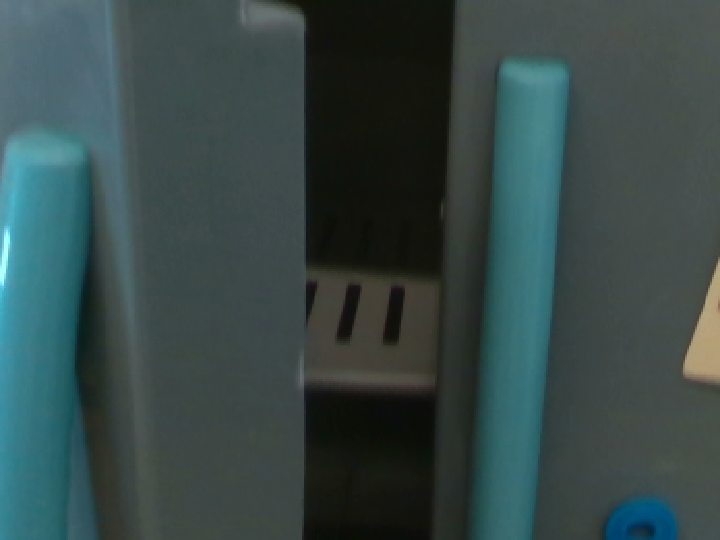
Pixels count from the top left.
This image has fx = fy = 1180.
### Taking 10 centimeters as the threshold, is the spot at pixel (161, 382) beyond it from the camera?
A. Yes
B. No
A

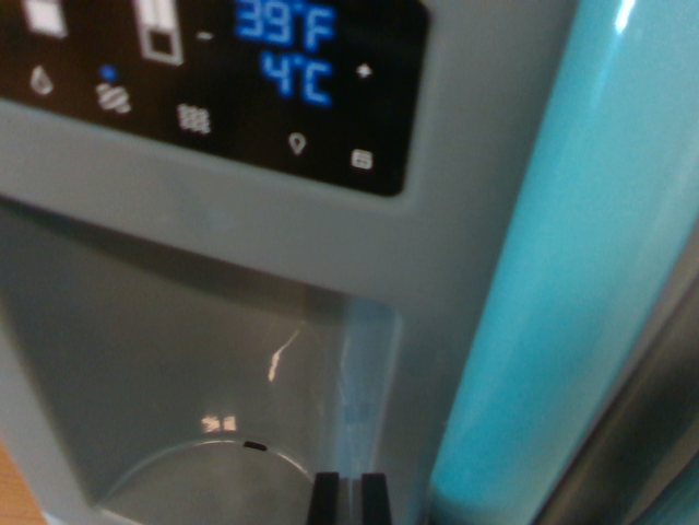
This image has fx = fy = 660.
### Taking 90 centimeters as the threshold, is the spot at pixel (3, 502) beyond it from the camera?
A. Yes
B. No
B

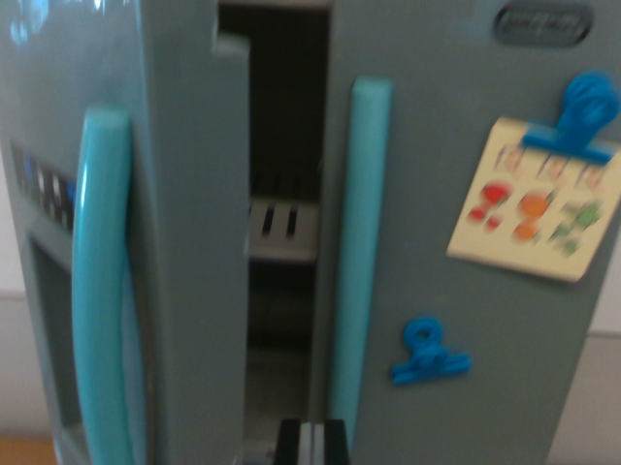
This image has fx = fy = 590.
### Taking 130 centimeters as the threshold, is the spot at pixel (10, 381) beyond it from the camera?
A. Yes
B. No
B

